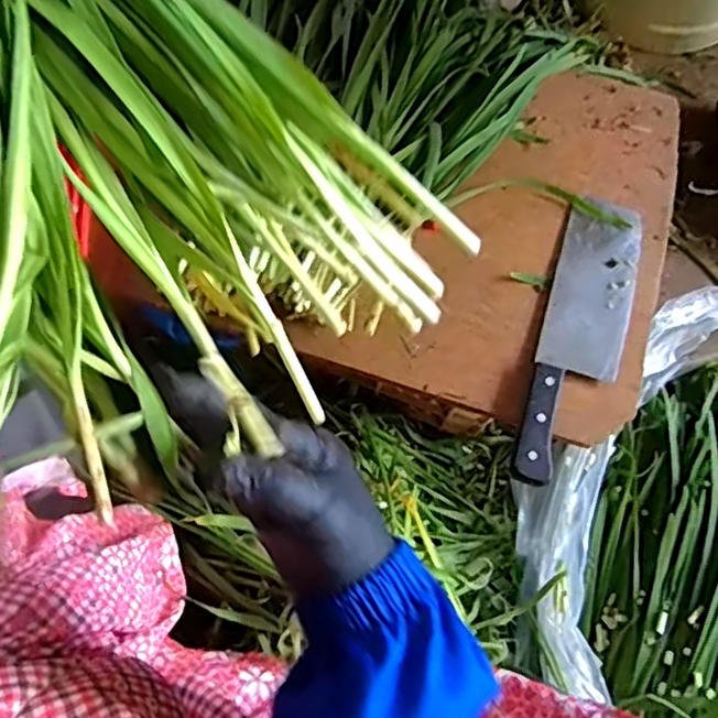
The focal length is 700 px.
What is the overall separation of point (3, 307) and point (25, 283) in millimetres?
15

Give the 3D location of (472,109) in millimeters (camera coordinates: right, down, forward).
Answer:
(101, -220, 622)

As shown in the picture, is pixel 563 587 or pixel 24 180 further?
pixel 563 587

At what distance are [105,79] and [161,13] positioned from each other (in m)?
0.036

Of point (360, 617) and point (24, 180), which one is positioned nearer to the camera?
point (24, 180)

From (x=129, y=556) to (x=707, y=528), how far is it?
515 mm

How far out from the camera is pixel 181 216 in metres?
0.314

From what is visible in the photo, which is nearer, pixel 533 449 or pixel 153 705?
pixel 153 705

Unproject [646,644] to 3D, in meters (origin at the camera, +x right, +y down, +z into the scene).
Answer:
(0.262, 0.260, 0.640)

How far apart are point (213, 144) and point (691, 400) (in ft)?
1.860

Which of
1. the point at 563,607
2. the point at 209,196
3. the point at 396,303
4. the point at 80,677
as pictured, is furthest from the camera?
the point at 563,607

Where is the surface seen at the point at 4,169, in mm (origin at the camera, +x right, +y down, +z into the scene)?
(-136, -73, 271)

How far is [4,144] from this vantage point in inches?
10.64

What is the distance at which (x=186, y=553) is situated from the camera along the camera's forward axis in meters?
0.607

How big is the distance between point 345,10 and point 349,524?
0.497 meters

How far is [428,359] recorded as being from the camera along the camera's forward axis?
0.579m

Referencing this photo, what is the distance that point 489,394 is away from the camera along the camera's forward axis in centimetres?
57.1

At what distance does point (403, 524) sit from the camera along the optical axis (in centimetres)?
63.8

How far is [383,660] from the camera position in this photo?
0.318 m

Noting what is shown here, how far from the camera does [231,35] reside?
11.99 inches

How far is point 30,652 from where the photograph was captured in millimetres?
412

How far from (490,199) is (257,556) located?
366 millimetres

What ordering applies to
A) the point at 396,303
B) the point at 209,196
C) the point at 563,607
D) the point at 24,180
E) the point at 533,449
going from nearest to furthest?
the point at 24,180
the point at 209,196
the point at 396,303
the point at 533,449
the point at 563,607
